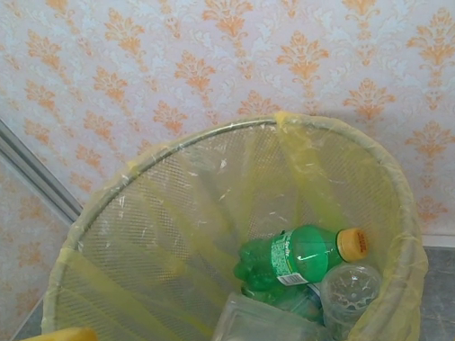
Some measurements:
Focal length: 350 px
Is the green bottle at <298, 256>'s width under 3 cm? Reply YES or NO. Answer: NO
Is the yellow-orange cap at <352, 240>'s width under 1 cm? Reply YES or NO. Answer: NO
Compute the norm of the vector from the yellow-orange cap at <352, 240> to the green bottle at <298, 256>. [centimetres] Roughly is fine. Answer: The 3D distance between the yellow-orange cap at <352, 240> and the green bottle at <298, 256> comes to 6 cm.
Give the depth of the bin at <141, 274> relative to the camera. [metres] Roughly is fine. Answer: The camera sees the bin at <141, 274> at a depth of 0.34 m.
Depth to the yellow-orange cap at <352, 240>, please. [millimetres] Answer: The yellow-orange cap at <352, 240> lies at roughly 326 mm from the camera.
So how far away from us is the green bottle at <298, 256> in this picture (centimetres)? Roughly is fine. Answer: Relative to the camera, the green bottle at <298, 256> sits at a depth of 35 cm.
